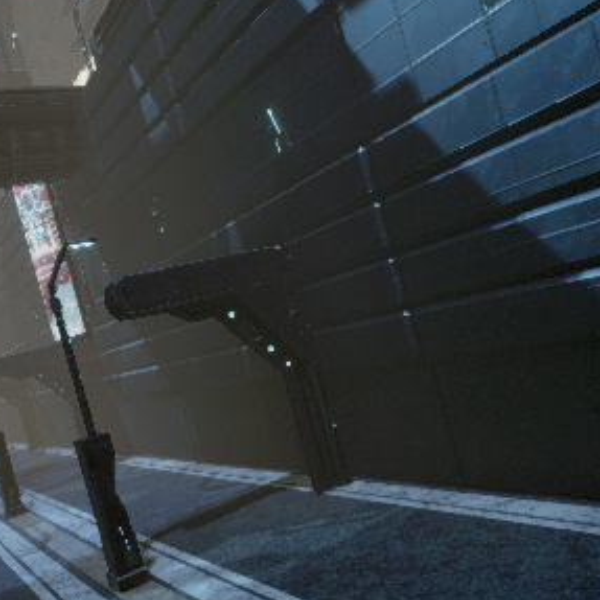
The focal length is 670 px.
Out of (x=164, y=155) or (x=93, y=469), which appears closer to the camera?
(x=93, y=469)

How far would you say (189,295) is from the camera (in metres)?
12.1

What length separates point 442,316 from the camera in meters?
10.2

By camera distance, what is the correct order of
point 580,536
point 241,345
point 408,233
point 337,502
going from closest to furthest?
1. point 580,536
2. point 408,233
3. point 337,502
4. point 241,345

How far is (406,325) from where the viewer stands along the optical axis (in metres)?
11.0

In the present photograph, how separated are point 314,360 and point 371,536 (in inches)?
160

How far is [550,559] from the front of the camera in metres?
7.63

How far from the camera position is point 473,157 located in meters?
9.20

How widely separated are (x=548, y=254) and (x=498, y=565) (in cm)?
390

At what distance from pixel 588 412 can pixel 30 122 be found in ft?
61.4

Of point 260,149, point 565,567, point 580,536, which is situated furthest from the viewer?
point 260,149

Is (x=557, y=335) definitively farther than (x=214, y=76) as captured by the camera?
No

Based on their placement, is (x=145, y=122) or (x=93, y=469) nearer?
(x=93, y=469)

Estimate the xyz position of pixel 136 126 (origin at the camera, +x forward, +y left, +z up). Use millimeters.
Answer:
(18255, 4307, 4636)

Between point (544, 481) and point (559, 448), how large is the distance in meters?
0.66

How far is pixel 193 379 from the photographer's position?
18878 mm

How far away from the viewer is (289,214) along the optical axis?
13.1 metres

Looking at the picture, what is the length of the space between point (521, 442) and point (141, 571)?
6.31m

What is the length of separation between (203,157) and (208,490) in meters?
7.95

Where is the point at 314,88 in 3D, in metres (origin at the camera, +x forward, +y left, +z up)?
(11.99, -0.30, 3.76)

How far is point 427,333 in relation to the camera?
1060 centimetres

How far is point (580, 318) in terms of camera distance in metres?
8.23

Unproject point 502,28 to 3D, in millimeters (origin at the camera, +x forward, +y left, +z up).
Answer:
(8528, -2637, 3499)
